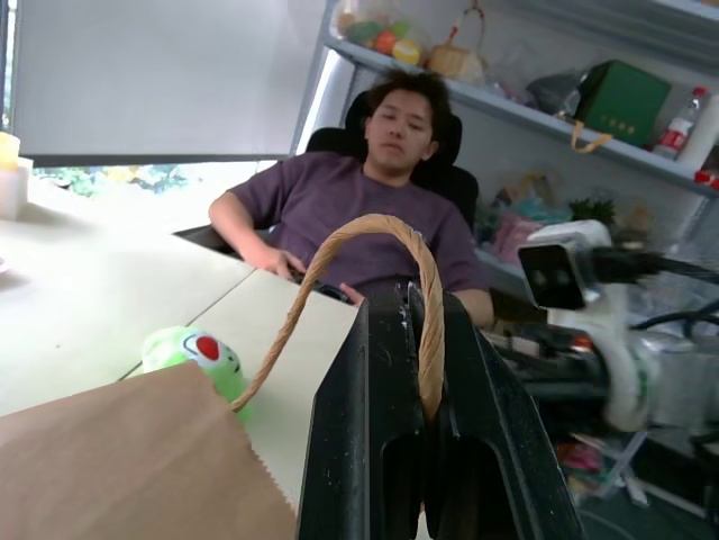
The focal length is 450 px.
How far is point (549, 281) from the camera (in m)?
0.274
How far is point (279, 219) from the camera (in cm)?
108.9
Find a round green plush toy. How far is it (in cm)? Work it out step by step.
Pixel: (173, 345)
Edge pixels: (145, 341), (242, 375)
Size in the image = sqrt((242 - 145)^2 + (375 - 341)^2) = 103 px
True size ≈ 8.7 cm
Distance from the camera = focal length * true size / size in the image = 450 * 8.7 / 103 = 38.0 cm
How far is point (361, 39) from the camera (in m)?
1.449
